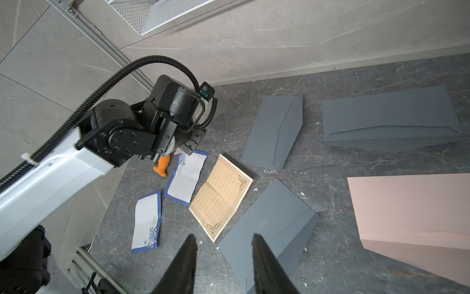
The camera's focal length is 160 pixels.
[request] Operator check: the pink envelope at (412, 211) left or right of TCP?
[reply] Right.
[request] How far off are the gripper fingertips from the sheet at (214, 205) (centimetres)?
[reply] 39 centimeters.
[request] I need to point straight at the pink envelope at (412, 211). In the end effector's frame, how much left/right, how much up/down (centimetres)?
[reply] Right: 33 centimeters; down: 14 centimeters.
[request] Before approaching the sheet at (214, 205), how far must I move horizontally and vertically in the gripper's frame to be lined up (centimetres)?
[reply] Left: 4 centimeters; down: 26 centimeters.
